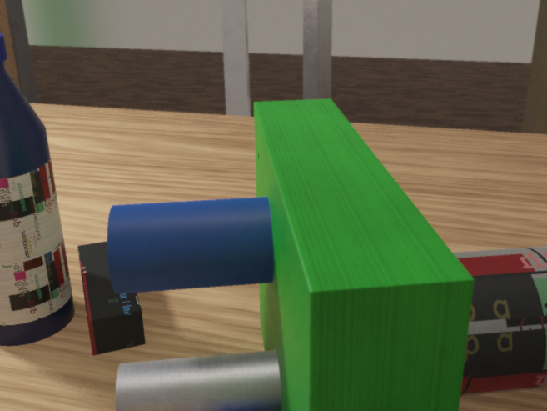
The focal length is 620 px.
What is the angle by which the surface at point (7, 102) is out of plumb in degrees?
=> around 24 deg
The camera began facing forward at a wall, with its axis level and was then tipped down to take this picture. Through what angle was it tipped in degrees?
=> around 24 deg
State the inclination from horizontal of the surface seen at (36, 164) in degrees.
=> around 89 deg
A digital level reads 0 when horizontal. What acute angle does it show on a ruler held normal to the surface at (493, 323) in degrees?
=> around 31 deg
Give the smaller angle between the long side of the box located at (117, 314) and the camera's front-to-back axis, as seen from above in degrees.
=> around 19 deg
